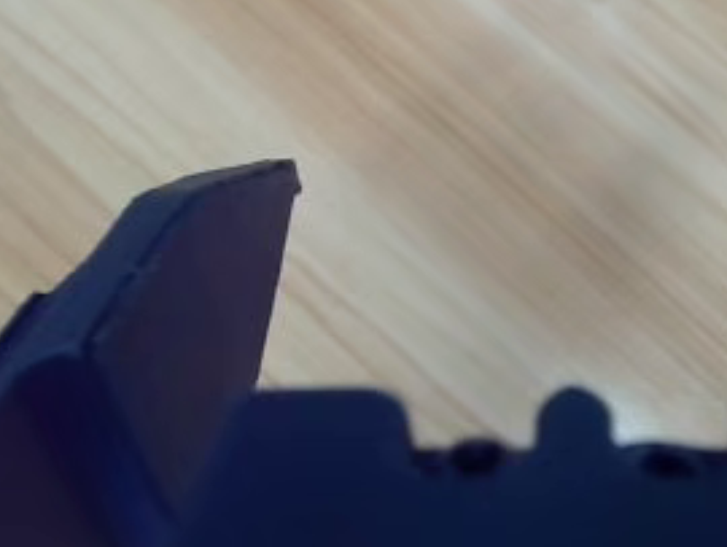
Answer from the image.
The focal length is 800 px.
(1) I want to know how far the spot at pixel (313, 257) is from the camera. No need to be exact. Tell me briefly.
Solution: Close to 31 centimetres.
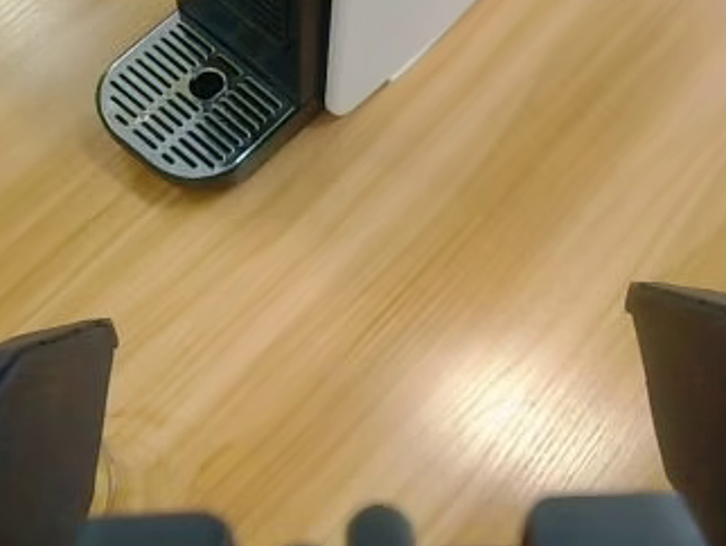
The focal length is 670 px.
(2) I want to know how far the spot at pixel (508, 368) is from the camera. No need to be exact. Tell me briefly.
Solution: Close to 34 centimetres.
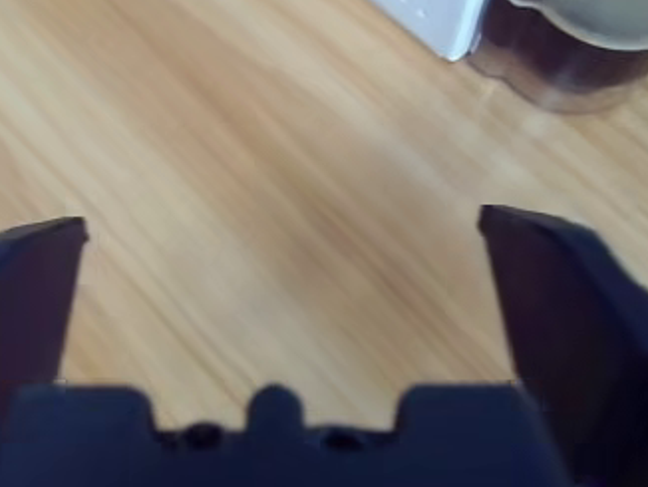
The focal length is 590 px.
(3) I want to know how far the spot at pixel (219, 74) is from the camera. No need to be exact. Tell me briefly.
Solution: Close to 29 centimetres.
